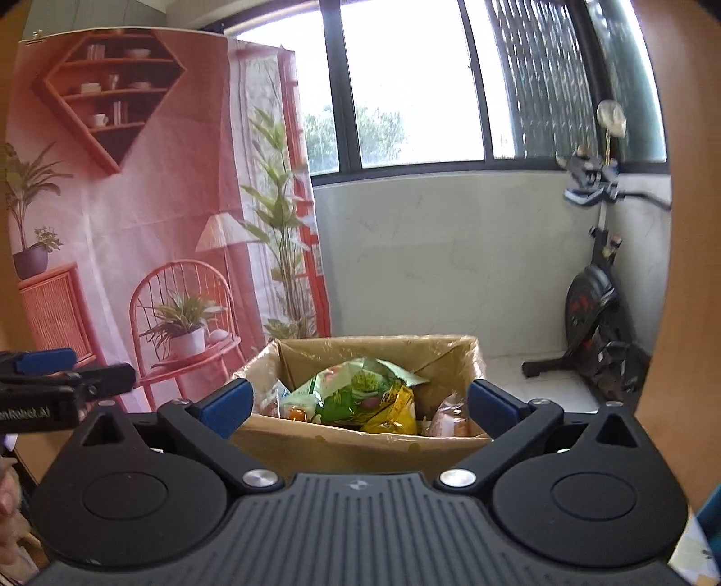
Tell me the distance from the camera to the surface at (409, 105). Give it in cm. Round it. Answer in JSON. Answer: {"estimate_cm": 159}
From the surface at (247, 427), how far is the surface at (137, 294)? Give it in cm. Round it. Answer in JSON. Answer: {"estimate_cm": 85}
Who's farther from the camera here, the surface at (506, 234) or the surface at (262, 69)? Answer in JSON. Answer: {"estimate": "surface at (506, 234)"}
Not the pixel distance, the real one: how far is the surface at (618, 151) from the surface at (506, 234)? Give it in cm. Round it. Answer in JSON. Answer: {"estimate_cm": 86}
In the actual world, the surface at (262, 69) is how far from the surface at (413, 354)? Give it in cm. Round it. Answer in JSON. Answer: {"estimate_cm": 136}
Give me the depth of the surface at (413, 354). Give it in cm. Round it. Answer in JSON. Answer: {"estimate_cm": 46}
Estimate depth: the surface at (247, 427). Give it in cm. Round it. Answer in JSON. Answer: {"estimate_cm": 31}
